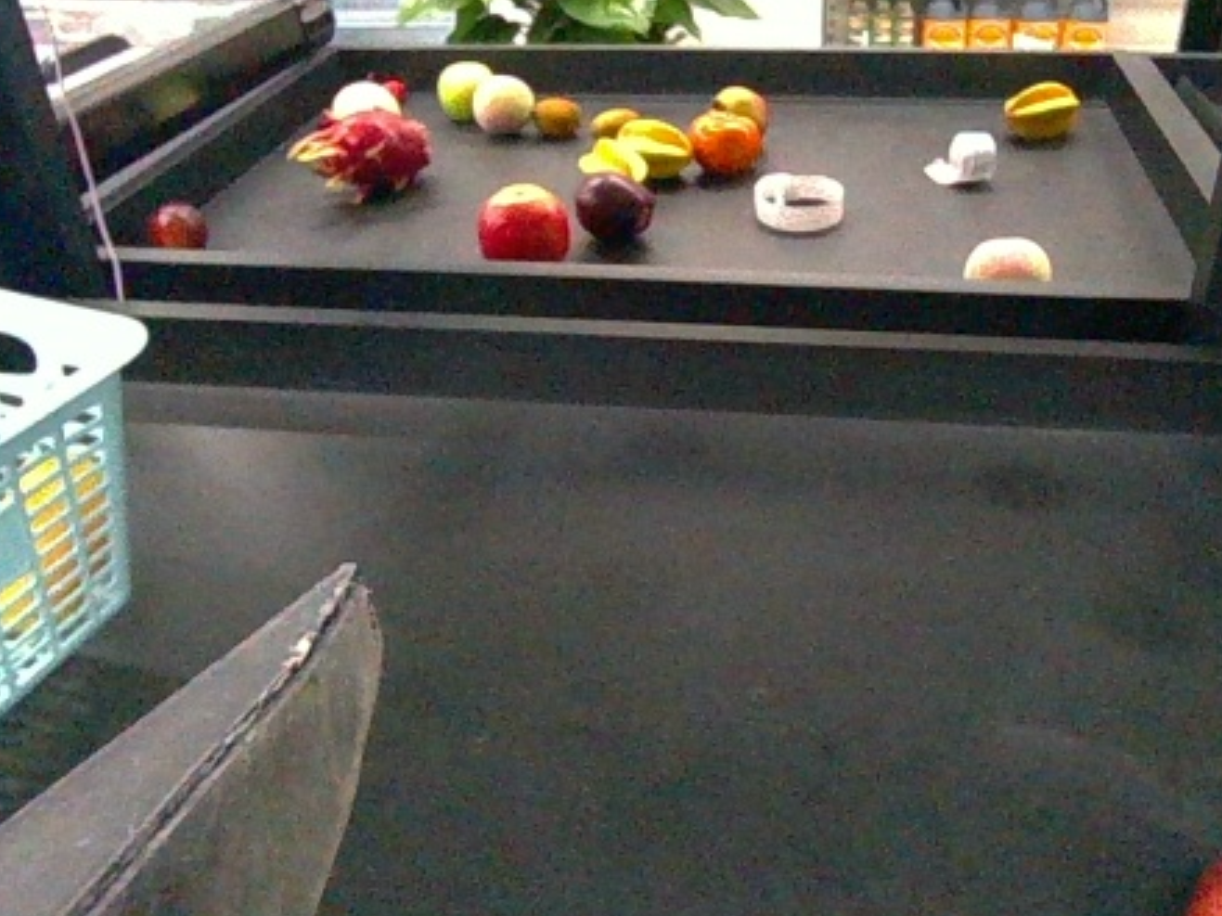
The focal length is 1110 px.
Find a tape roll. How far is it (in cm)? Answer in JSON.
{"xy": [797, 204], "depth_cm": 122.3}
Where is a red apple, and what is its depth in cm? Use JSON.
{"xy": [524, 221], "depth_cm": 110.2}
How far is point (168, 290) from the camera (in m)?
1.01
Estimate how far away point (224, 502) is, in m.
0.82
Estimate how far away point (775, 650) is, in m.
0.69
